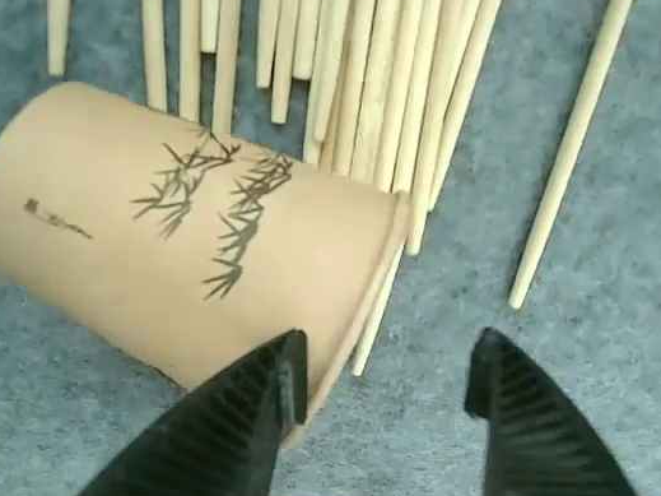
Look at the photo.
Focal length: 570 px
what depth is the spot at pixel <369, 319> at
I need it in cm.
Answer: Maybe 19.8 cm.
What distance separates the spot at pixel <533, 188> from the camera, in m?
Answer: Somewhere near 0.184 m.
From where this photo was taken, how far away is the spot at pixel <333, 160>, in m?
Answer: The depth is 0.179 m.
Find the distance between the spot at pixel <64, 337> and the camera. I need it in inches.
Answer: I'd say 8.1 in.
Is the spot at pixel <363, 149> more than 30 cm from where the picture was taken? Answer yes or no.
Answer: no
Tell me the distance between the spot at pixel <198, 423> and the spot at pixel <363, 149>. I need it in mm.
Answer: Approximately 103 mm.
